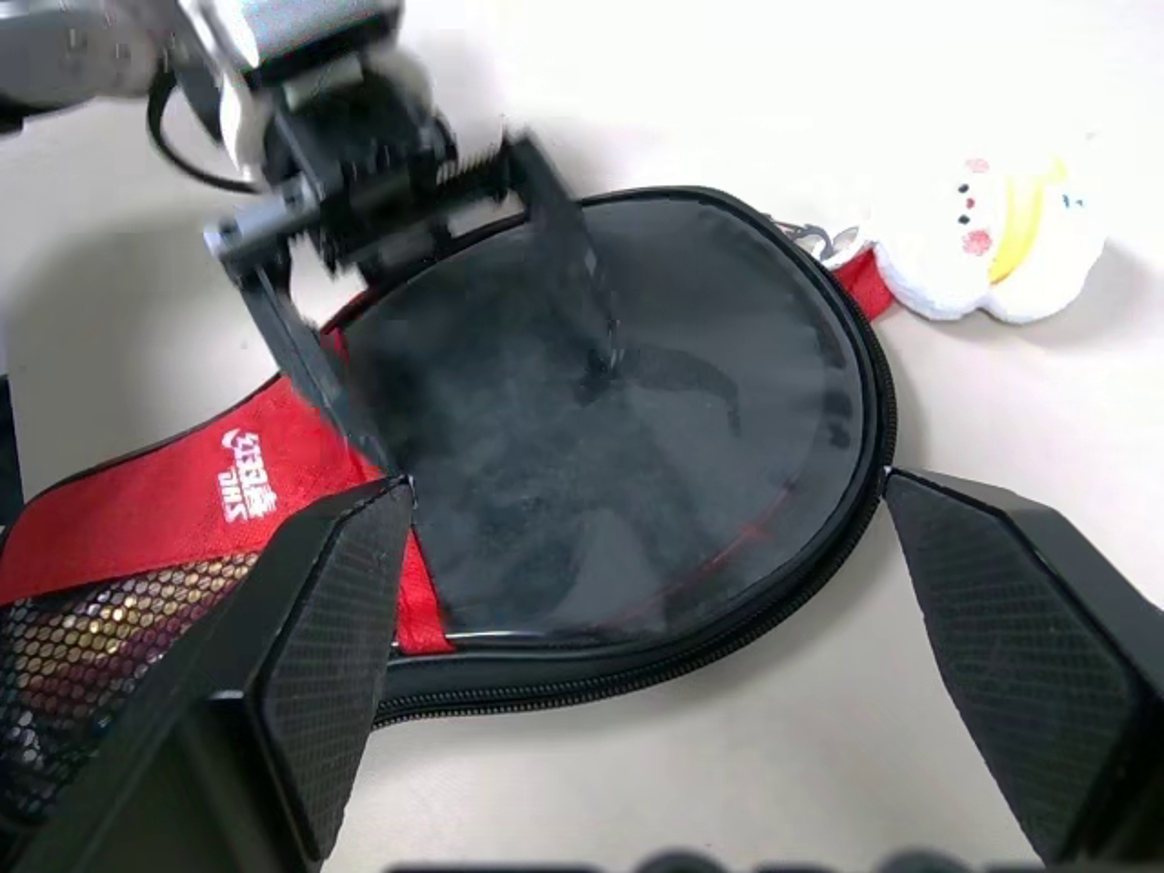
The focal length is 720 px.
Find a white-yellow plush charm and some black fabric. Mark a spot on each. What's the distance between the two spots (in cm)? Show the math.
White-yellow plush charm: pixel (1001, 237), depth ≈ 21.6 cm
Black fabric: pixel (592, 510), depth ≈ 20.0 cm
Difference in the image plane ≈ 15.0 cm
Depth difference = 21.6 − 20.0 = 1.6 cm
Straight-line distance = √(difference in the image plane² + depth difference²) = √(15.0² + 1.6²) = 15.1 cm
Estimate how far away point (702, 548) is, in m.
0.19
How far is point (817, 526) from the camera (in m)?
0.19
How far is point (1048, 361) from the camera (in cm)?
22.2
